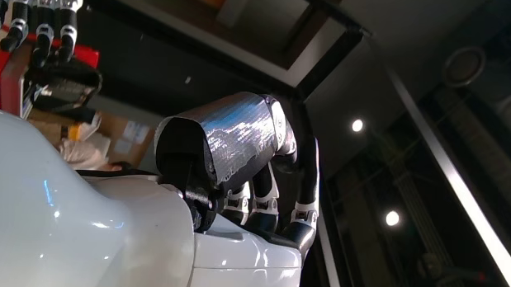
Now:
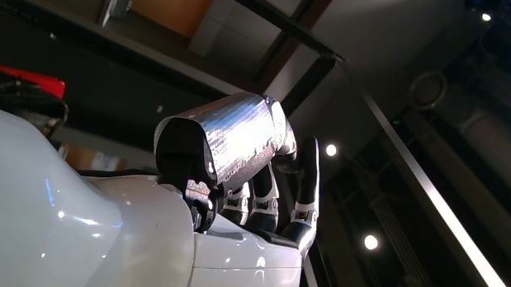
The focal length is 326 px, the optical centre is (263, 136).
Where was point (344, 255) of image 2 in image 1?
[365, 230]
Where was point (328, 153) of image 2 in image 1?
[354, 129]
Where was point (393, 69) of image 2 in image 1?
[427, 44]
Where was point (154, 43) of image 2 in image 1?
[183, 14]
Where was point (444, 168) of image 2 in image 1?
[475, 149]
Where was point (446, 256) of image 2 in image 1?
[469, 237]
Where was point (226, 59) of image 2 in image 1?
[254, 31]
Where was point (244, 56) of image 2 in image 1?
[272, 28]
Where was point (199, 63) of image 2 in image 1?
[227, 34]
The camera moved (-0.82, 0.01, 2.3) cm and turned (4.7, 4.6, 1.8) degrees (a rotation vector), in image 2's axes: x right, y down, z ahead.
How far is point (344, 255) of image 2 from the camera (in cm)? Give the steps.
In image 1: (365, 230)
Lens distortion: small
Corrected for the turn = (365, 230) rotated by (-4.7, -4.6, -1.8) degrees = (343, 254)
Parallax in x = 343 - 344 = -1 px, too small to triangulate
Estimated depth: about 368.4 cm
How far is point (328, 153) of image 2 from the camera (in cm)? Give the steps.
In image 1: (354, 129)
Lens distortion: small
Corrected for the turn = (354, 129) rotated by (-4.7, -4.6, -1.8) degrees = (327, 153)
Parallax in x = 327 - 328 = -1 px, too small to triangulate
Estimated depth: about 391.4 cm
